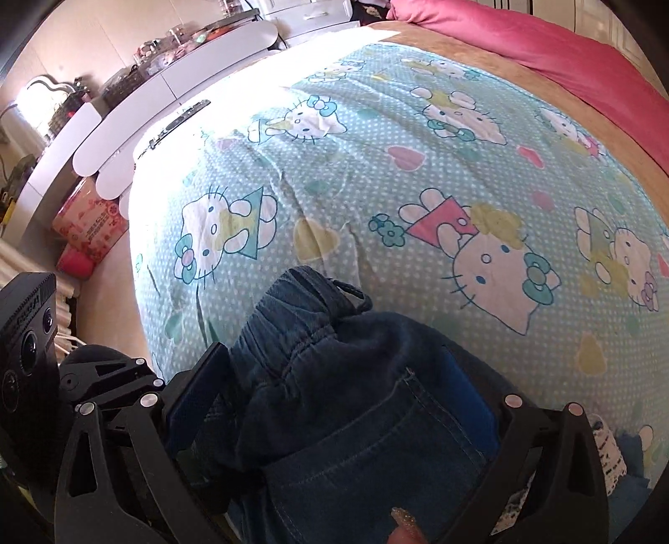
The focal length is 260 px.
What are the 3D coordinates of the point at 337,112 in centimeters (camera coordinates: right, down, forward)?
(0.6, -18.6, 25.0)

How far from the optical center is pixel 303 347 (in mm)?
94

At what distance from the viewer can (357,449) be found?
83mm

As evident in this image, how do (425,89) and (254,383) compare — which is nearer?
(254,383)

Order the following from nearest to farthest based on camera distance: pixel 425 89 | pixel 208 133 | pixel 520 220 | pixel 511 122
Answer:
pixel 520 220
pixel 511 122
pixel 425 89
pixel 208 133

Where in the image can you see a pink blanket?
(543, 55)

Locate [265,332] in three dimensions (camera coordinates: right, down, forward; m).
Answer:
(-0.028, 0.024, 0.103)

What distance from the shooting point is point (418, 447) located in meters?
0.08

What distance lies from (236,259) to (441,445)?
0.18m

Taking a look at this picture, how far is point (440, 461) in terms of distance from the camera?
0.08 meters

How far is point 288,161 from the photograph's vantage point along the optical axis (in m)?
0.23

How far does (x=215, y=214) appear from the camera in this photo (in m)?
0.21

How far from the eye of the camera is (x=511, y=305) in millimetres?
131

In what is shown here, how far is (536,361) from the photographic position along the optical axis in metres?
0.11

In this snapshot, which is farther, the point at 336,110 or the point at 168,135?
the point at 168,135

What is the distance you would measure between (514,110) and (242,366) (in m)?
0.37

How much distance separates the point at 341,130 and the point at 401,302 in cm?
18.8

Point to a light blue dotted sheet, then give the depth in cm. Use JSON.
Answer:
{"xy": [376, 176], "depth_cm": 19.6}

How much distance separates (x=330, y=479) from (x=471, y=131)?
29.3cm
